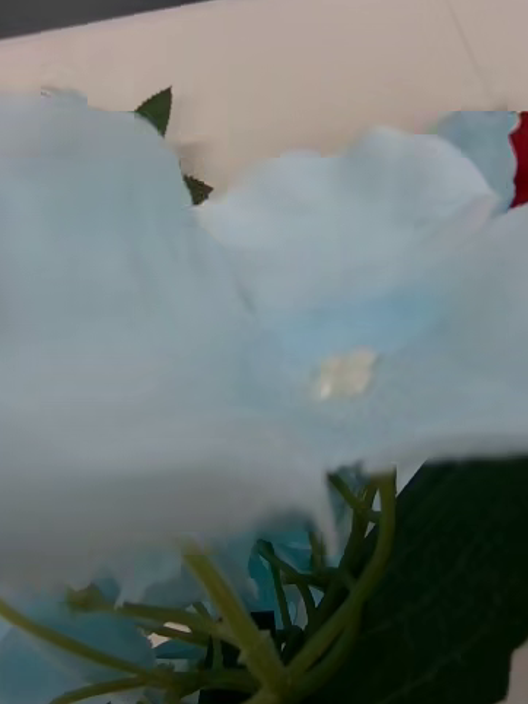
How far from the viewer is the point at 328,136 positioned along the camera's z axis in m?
0.35

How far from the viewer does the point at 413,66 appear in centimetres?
36.9

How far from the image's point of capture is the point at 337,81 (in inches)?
14.45

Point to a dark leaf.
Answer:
[458,608]

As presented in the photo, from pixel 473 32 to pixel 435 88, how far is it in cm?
5.5

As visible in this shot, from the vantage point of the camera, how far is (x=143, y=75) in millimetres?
370

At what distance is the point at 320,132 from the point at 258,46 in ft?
0.25

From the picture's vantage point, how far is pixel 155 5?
0.39 m

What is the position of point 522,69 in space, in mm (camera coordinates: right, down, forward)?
(173, -189, 368)

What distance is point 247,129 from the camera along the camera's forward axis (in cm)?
35.8

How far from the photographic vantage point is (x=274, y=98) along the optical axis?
364 millimetres

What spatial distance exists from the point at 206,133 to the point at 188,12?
0.10 metres

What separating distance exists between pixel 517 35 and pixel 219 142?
0.716 feet

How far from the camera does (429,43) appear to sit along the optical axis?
0.37 meters

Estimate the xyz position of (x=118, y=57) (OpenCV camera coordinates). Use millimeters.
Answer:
(-94, -192, 374)
